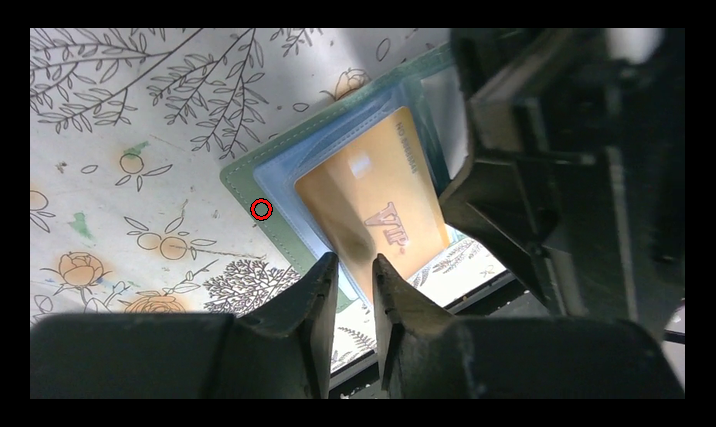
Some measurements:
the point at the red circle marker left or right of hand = left
